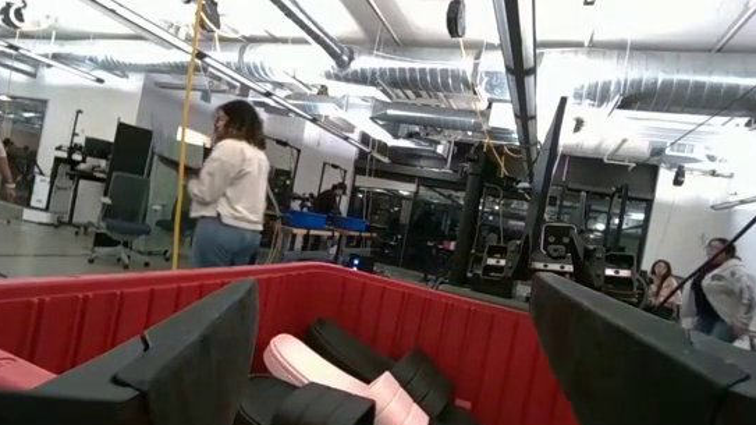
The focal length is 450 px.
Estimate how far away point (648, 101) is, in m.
4.255
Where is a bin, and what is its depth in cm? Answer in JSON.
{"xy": [3, 332], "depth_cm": 28.0}
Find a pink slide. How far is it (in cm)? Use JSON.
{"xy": [294, 364], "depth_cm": 49.1}
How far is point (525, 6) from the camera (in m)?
2.452
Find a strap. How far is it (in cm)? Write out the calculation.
Position in the image: (418, 374)
Edges: (402, 357), (444, 405)
Span in the image = √((444 − 402)² + (405 − 357)²) = 64 px
Real span ≈ 7.6 cm
Distance = focal length × real span / span in the image = 450 × 7.6 / 64 = 53.4 cm
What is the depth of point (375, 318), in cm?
66.9
